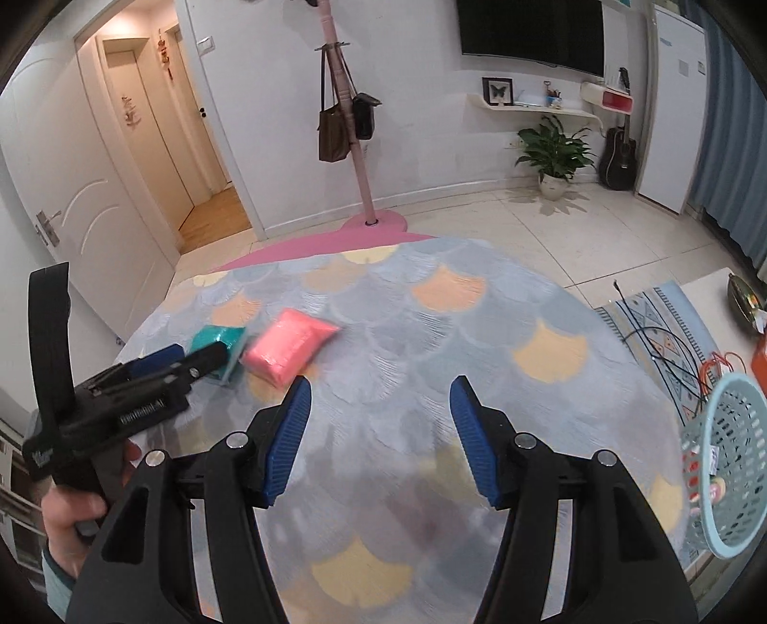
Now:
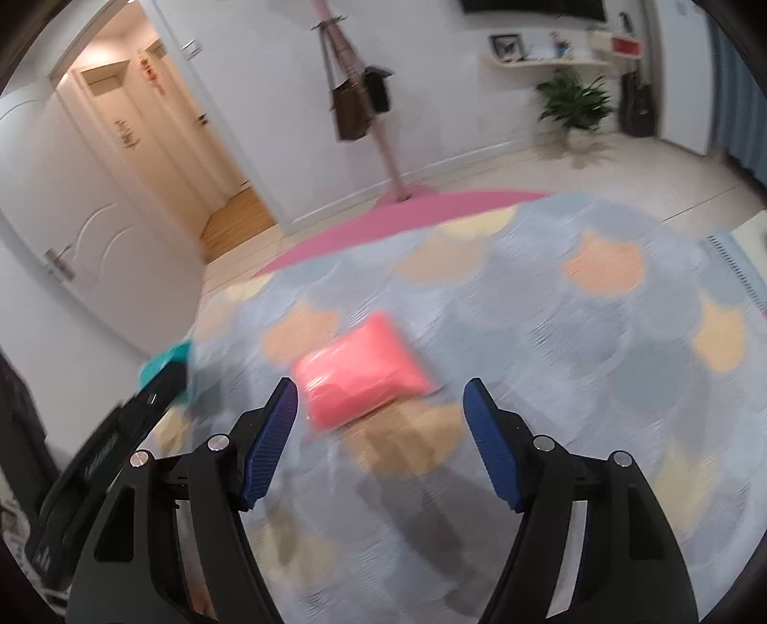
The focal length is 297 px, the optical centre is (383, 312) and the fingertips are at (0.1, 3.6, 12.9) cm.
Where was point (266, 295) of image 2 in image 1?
[220, 285]
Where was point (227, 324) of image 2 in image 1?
[189, 301]
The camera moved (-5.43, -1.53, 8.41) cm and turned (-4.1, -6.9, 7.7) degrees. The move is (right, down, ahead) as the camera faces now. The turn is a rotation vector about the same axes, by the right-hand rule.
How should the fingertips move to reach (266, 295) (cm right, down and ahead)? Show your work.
Match in image 1: (220, 285)
Lens distortion: too large to triangulate
Depth ≈ 22.3 cm
Right of the camera ≈ -9.3 cm
Down from the camera ≈ -1.3 cm
Offset = (right, down, depth) − fingertips = (-9.3, -1.3, 22.3) − (0.1, 3.6, 12.9) = (-9.4, -4.9, 9.4) cm
Between the fingers? no
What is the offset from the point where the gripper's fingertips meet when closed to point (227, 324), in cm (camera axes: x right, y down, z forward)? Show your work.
Match in image 1: (189, 301)
Lens distortion: too large to triangulate
Depth ≈ 22.3 cm
Right of the camera ≈ -13.0 cm
Down from the camera ≈ 1.0 cm
Offset = (right, down, depth) − fingertips = (-13.0, 1.0, 22.3) − (0.1, 3.6, 12.9) = (-13.1, -2.6, 9.4) cm
Between the fingers? no
